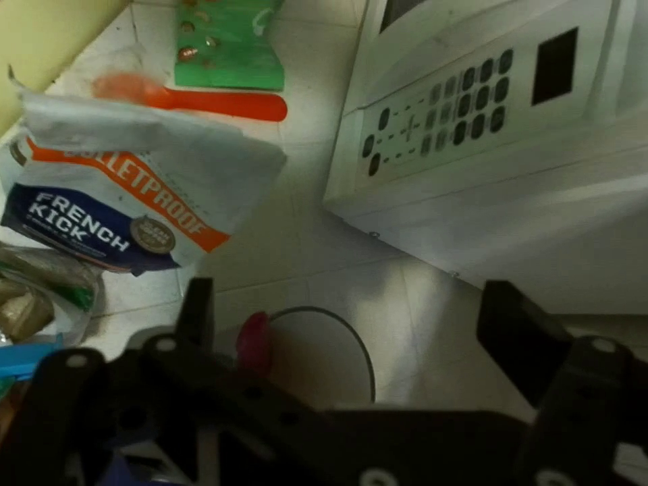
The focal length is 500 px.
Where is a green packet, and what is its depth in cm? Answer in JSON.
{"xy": [228, 46], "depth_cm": 37.0}
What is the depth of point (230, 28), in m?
0.370
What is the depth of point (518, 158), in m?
0.256
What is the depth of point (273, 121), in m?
0.401
